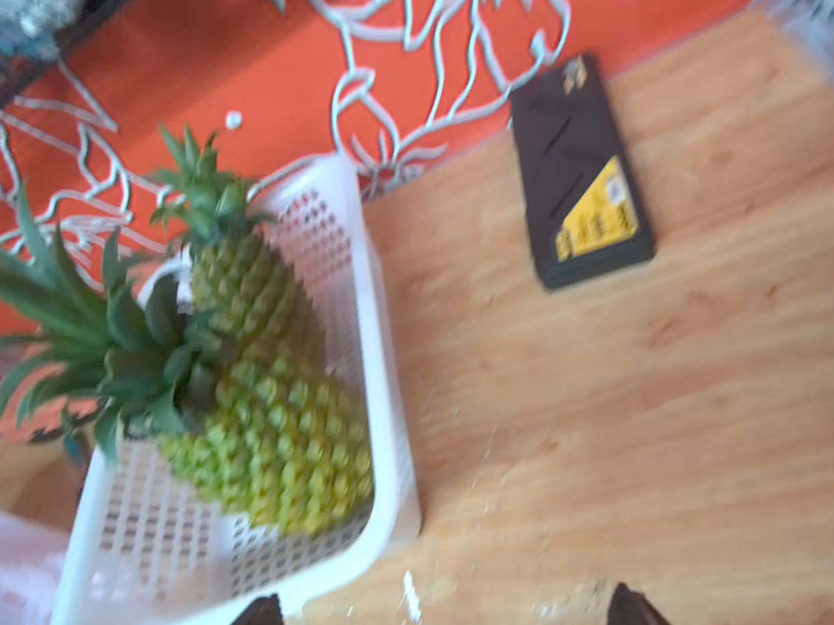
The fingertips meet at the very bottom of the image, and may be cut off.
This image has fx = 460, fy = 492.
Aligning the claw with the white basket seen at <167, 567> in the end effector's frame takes 226 mm to the left and 210 mm down.
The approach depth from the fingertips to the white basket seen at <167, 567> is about 190 mm.
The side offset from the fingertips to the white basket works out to 226 mm to the left.
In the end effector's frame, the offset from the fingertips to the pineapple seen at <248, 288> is 168 mm to the left, 29 mm down and 297 mm forward.
